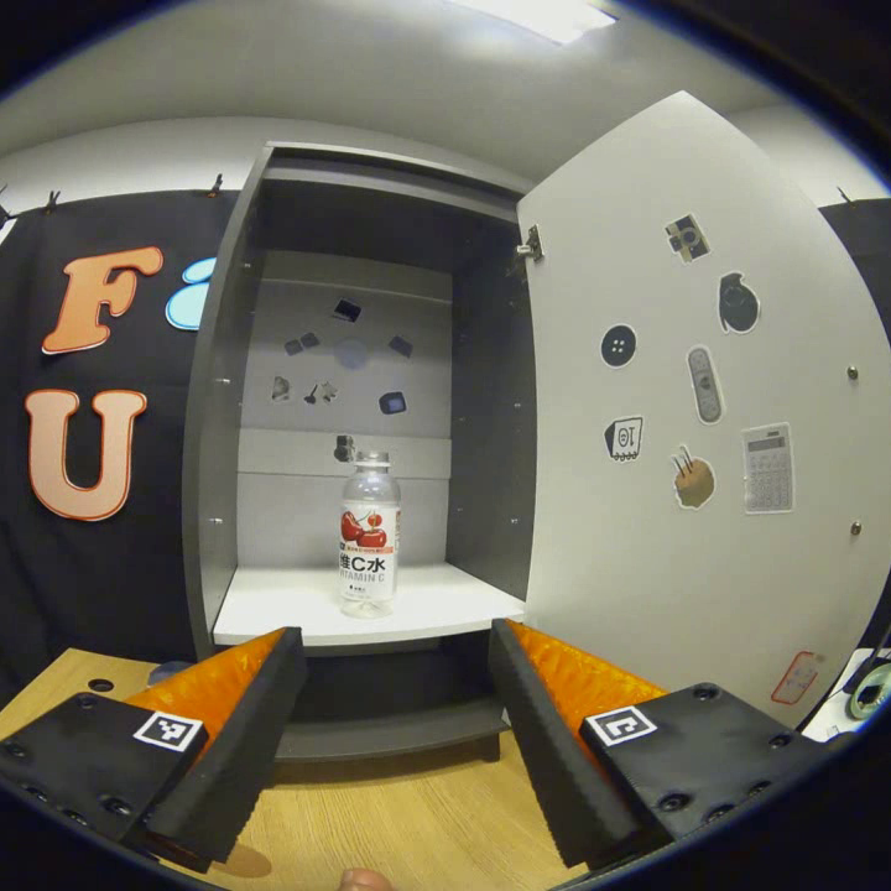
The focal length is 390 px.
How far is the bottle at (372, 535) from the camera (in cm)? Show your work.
Physical span ≈ 6.4 cm
Opposite edges: (338, 535), (399, 535)
Span in the image = 399 − 338 = 61 px
Depth = focal length × physical span / span in the image = 390 × 6.4 / 61 = 40.9 cm
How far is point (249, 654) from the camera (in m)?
0.12
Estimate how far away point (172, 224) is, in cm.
76.1
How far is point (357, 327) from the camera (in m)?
0.69
